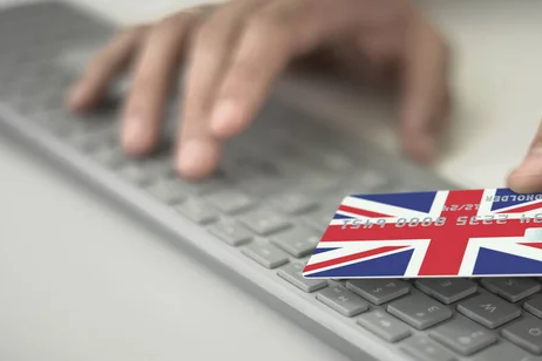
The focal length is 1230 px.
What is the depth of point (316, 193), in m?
0.43
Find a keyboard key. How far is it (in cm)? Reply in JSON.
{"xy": [378, 290], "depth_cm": 35.2}
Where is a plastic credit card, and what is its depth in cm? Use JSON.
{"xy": [455, 233], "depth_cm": 34.4}
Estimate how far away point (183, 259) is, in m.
0.40
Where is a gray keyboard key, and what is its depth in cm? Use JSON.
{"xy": [489, 311], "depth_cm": 34.4}
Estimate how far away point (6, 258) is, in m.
0.39
